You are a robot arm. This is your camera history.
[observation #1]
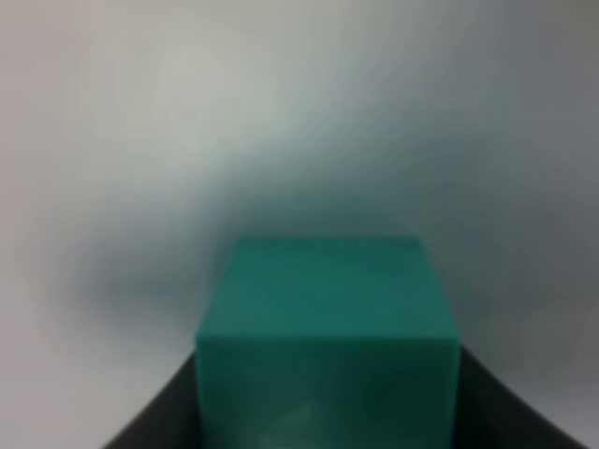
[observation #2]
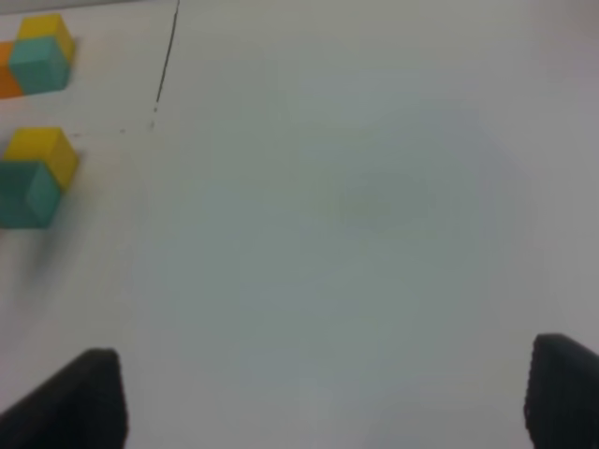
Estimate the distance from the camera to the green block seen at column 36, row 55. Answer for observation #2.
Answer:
52.2 centimetres.
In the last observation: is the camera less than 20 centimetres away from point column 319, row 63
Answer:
no
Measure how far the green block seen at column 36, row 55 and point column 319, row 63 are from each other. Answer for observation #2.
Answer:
Around 25.9 centimetres.
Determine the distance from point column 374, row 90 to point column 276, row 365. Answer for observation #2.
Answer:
Roughly 27.8 centimetres in a straight line.
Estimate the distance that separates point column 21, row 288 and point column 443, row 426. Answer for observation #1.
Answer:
Best guess: 8.9 centimetres.
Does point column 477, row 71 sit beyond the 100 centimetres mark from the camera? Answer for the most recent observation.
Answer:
no
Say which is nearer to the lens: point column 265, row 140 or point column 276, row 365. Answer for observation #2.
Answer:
That's point column 276, row 365.
